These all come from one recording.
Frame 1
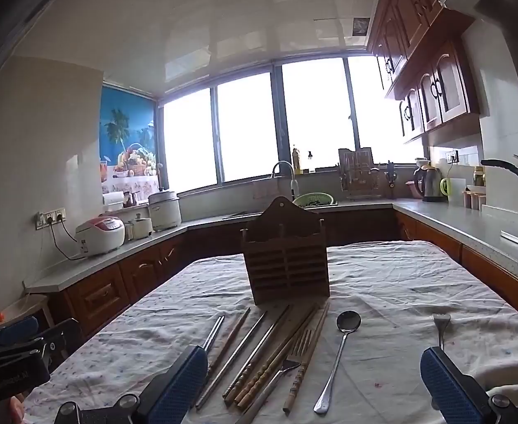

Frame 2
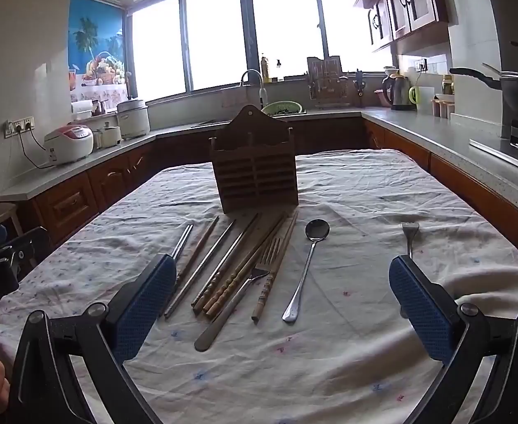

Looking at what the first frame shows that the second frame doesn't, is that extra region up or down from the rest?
up
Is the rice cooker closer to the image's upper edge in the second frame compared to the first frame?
yes
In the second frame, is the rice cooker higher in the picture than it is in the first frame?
yes
